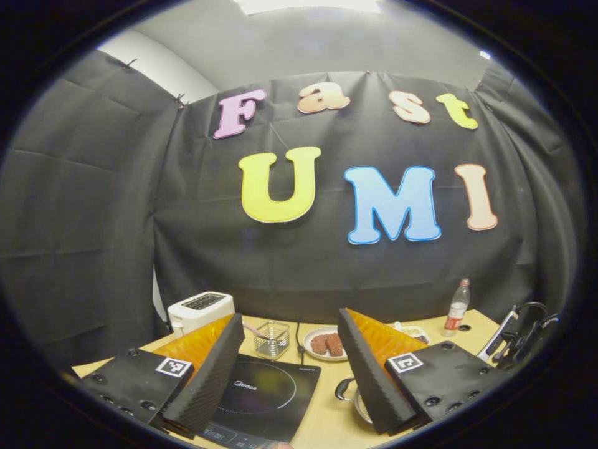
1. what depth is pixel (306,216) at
~0.762 m.
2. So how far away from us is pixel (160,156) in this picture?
~0.892 m.
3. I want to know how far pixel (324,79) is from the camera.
~0.838 m.
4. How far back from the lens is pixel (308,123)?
~0.809 m.
